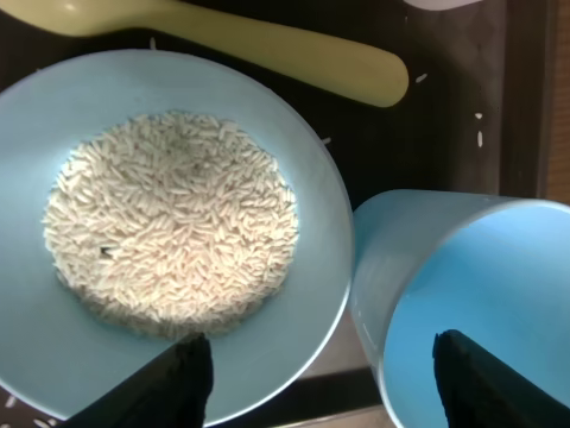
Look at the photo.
(1) What's the camera's distance to the spot at 352,169?
Solution: 16.9 centimetres.
(2) What's the camera depth reading for the spot at 426,390?
Solution: 11.4 centimetres.
(3) Find the real distance, not the image one, between the spot at 426,390 and the spot at 210,309.
Solution: 9.1 centimetres.
(4) Work out how far the spot at 202,195 is from the camera's viewpoint.
Solution: 15.4 centimetres.
(5) dist the spot at 210,218 to the spot at 352,169?
Solution: 6.4 centimetres.
